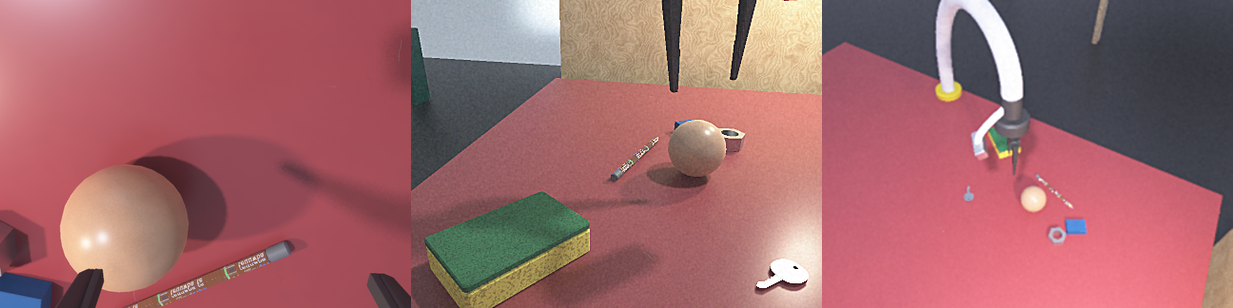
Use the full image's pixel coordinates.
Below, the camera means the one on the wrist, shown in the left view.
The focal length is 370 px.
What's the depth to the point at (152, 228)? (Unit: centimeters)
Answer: ~17.4 centimeters
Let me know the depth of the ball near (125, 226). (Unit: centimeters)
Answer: ~17.0 centimeters
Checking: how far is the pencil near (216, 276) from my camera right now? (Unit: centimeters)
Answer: ~24.5 centimeters
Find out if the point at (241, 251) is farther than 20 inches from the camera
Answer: No
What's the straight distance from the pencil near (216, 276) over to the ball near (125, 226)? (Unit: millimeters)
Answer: ~99 millimeters
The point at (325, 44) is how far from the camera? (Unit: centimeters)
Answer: ~19.2 centimeters
